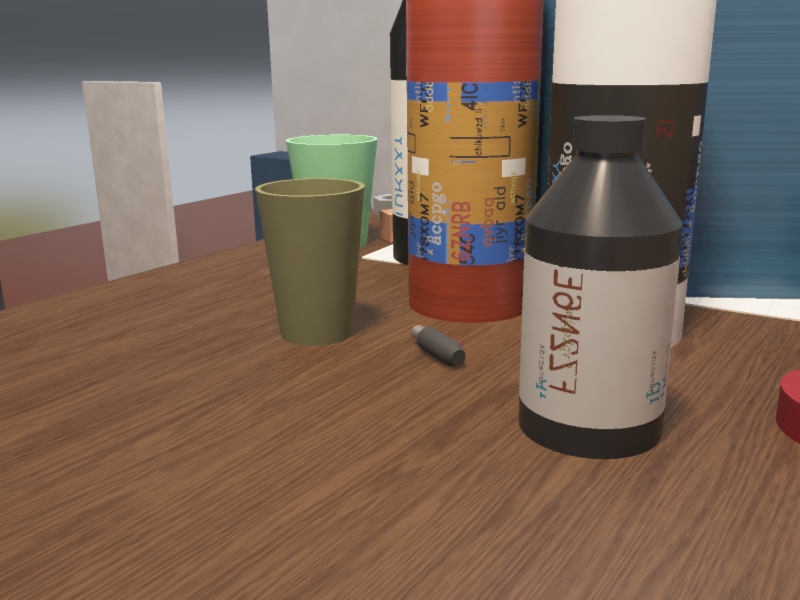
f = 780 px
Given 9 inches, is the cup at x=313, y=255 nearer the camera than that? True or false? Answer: false
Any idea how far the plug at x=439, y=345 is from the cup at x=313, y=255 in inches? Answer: 3.6
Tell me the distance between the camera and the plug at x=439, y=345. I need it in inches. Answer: 17.8
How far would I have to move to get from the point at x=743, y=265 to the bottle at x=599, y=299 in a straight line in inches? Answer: 11.1
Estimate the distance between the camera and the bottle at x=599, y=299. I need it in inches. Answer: 12.9
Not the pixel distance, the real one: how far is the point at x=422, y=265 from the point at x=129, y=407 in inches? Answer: 8.4
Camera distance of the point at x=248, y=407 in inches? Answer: 15.9
